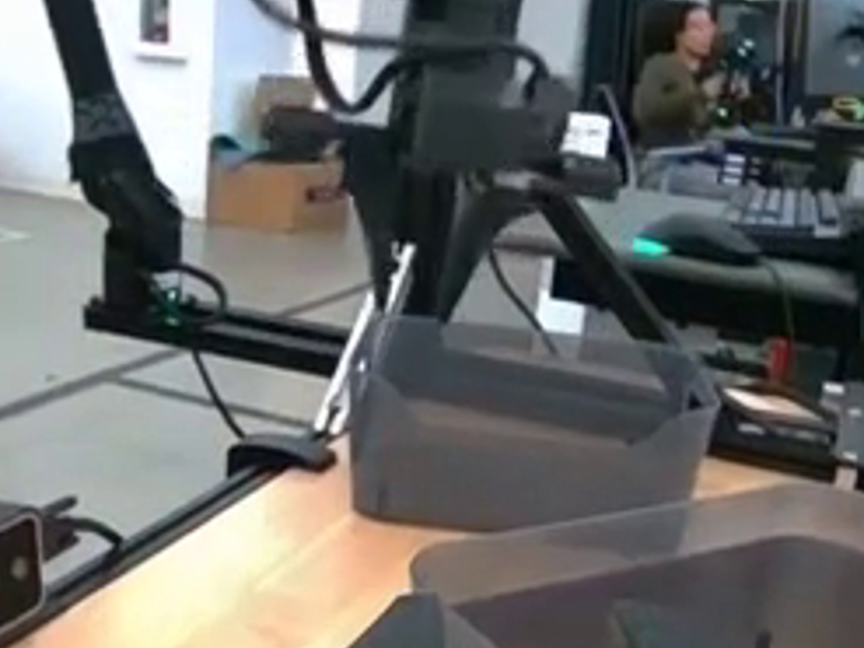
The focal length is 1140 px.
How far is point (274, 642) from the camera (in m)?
0.475
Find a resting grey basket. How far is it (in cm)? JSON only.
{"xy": [512, 436], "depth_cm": 60.1}
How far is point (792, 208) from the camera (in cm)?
135.0
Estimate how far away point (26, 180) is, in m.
5.385
